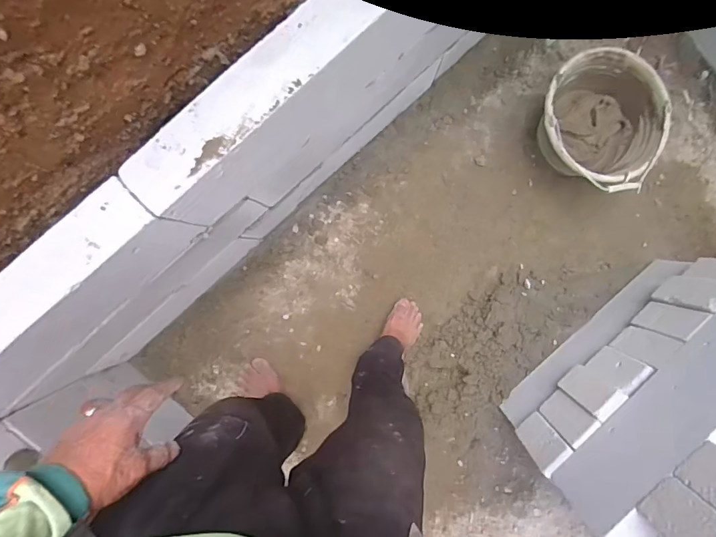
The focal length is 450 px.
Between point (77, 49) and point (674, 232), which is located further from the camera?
point (674, 232)

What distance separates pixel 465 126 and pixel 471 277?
1.330ft

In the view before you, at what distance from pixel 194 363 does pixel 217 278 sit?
0.774 ft

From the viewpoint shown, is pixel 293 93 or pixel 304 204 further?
pixel 304 204

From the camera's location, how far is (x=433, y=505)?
1203 millimetres

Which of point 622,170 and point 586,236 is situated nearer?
point 622,170

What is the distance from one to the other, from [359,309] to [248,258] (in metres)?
0.31

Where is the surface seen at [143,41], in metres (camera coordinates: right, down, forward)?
(-0.215, -0.231, 0.480)

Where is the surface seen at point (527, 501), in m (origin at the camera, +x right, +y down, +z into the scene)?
(0.472, 0.649, 1.199)

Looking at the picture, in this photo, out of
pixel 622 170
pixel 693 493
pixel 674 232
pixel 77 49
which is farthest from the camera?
pixel 674 232

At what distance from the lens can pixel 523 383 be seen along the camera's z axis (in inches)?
45.06

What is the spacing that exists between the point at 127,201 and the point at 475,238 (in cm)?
85.1

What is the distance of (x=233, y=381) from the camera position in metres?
1.19

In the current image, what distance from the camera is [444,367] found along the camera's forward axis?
1.16m

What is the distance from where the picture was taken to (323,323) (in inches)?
47.28

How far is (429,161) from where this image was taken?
1.17 meters

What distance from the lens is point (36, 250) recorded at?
1.936 ft

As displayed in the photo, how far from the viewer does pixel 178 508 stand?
0.45 m

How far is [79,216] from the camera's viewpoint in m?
0.59

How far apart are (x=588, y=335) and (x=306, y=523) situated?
88.2 cm

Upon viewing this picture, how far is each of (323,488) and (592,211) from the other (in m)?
0.99

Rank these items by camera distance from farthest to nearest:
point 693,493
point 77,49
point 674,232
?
point 674,232 > point 693,493 > point 77,49

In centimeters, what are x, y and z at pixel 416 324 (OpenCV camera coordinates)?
(15.8, 15.0, 117.5)
